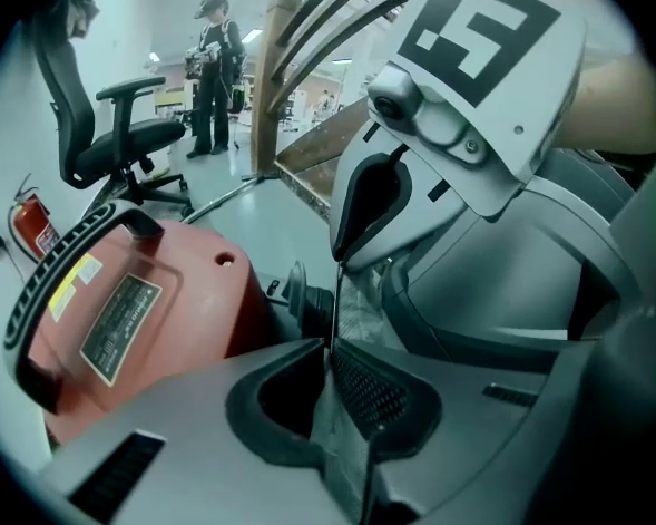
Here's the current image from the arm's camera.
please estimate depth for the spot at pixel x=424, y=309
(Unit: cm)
Approx. 45 cm.
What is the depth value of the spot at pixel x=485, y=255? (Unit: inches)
Approx. 11 in.
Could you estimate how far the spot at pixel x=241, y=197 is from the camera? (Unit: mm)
Approx. 918 mm.
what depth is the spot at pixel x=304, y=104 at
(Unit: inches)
Approx. 128 in.
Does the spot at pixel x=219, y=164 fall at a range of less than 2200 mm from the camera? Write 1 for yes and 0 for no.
1
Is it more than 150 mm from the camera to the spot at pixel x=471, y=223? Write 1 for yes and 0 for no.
1
